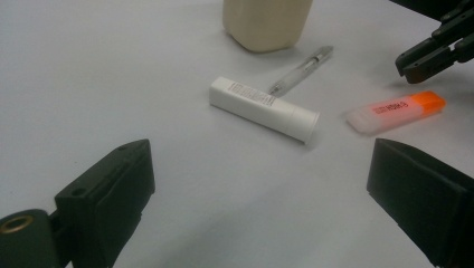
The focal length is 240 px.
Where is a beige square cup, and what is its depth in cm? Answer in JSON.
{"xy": [266, 21], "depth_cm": 25.0}
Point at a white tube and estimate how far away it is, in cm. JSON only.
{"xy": [262, 107], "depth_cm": 18.7}
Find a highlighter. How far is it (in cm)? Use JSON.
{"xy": [397, 112], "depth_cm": 22.1}
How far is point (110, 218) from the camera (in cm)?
6.6
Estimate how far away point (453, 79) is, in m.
0.312
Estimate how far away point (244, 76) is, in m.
0.247
